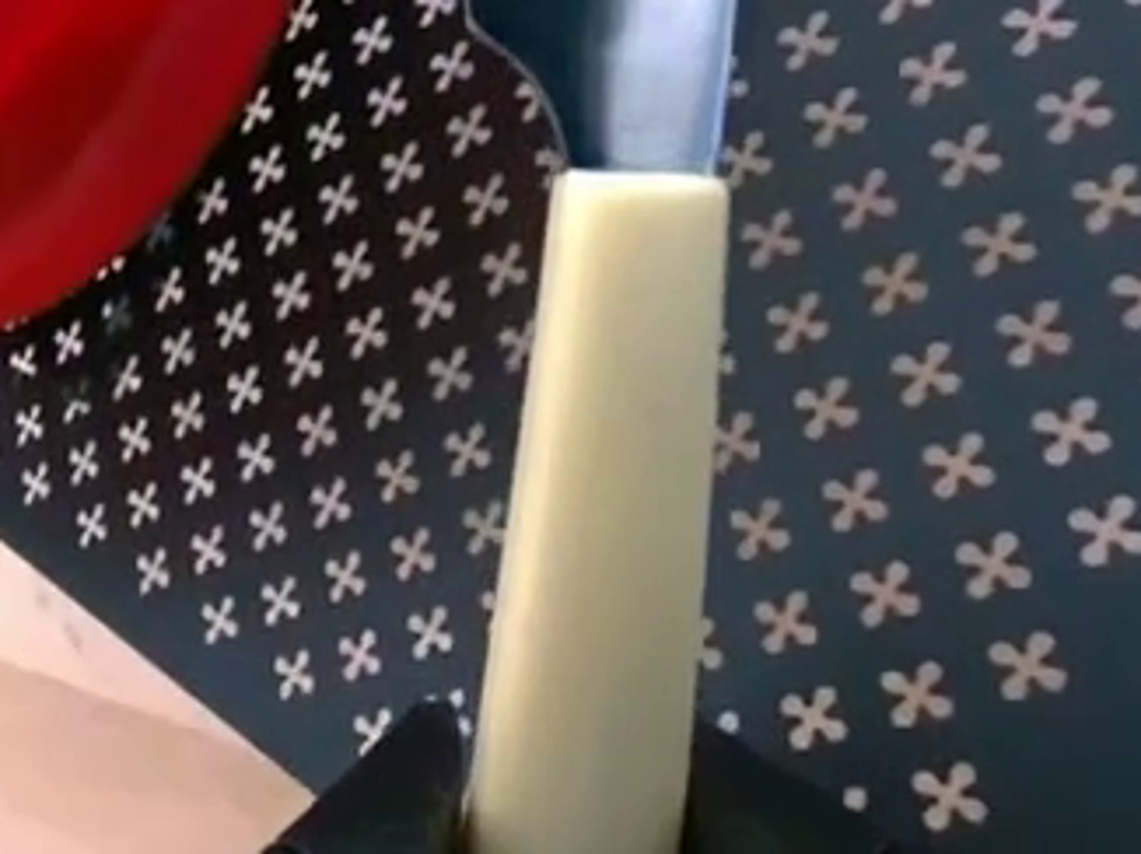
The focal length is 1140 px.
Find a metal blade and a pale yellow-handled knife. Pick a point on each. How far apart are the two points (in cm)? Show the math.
Metal blade: pixel (652, 26), depth ≈ 10.0 cm
Pale yellow-handled knife: pixel (596, 512), depth ≈ 8.7 cm
Gap across the image ≈ 4.4 cm
Depth gap = 10.0 − 8.7 = 1.3 cm
Straight-line distance = √(gap across the image² + depth gap²) = √(4.4² + 1.3²) = 4.6 cm
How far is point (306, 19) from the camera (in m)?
0.178
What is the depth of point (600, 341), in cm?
8.9
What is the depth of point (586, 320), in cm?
8.9
